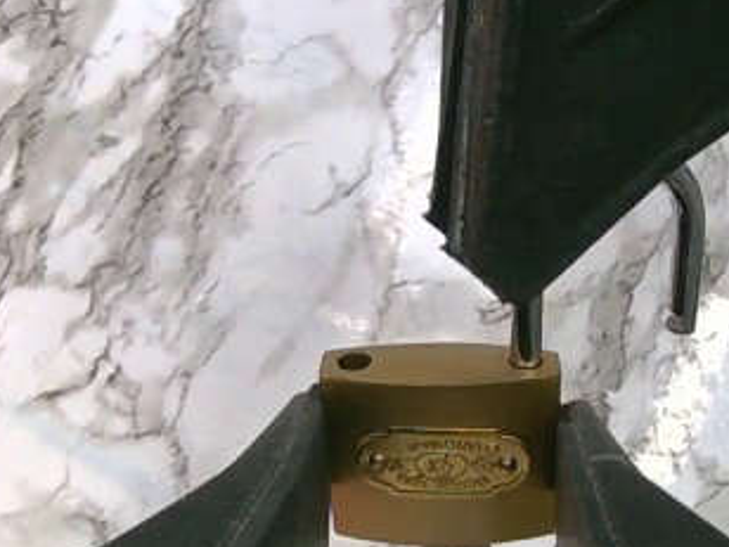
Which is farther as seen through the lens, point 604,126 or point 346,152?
point 346,152

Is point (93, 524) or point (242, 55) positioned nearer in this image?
point (93, 524)

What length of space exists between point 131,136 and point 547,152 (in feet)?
0.84

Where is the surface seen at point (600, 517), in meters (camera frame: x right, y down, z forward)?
(0.024, 0.025, 0.092)

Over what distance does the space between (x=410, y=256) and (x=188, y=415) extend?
0.308 feet

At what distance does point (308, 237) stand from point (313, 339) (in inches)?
1.45

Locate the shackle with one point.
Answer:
[685, 249]

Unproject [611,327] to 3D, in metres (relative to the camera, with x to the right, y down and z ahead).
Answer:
(0.089, 0.020, 0.326)

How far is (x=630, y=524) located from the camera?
89 millimetres

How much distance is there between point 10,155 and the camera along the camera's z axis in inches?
13.62

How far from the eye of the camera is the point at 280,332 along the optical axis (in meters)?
0.33

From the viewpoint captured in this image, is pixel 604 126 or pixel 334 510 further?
pixel 334 510

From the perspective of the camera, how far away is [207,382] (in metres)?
0.33

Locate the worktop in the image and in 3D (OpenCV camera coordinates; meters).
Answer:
[13,200], at (-0.121, -0.025, 0.342)

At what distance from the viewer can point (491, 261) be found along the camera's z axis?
0.12 m

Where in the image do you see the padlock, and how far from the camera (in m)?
(439, 467), 0.141 m

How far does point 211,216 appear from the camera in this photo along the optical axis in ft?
1.11

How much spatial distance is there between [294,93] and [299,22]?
0.094 ft

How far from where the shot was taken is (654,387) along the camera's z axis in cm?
32.1

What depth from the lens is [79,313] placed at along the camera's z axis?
0.33 m
